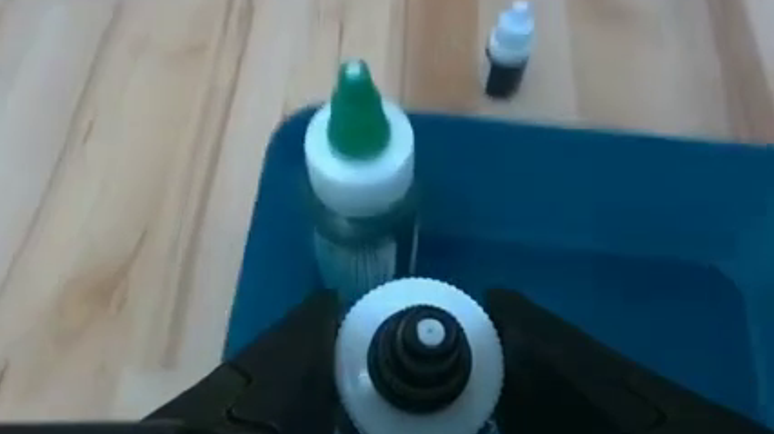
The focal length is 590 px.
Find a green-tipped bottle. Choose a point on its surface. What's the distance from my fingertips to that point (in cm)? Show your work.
Where the fingertips would meet: at (418, 317), depth ≈ 11.0 cm
Green-tipped bottle: at (360, 171), depth ≈ 14.0 cm
Forward = object depth - fingertip depth = 14.0 - 11.0 = 3.0 cm
Right of the fingertips ≈ -1.1 cm
Down from the fingertips ≈ -2.9 cm
Straight-line distance = √(forward² + right² + down²) = √(3.0² + (-1.1)² + (-2.9)²) = 4.3 cm
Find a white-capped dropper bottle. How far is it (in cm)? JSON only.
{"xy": [418, 371], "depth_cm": 8.5}
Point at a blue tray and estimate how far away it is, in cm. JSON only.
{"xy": [651, 275], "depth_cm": 22.8}
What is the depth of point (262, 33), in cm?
28.8
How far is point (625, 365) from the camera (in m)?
0.072
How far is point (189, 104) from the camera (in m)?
0.270
